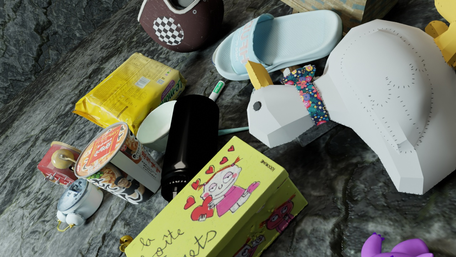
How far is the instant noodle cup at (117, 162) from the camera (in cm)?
61.2
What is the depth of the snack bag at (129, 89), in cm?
77.2
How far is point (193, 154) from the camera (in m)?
0.504
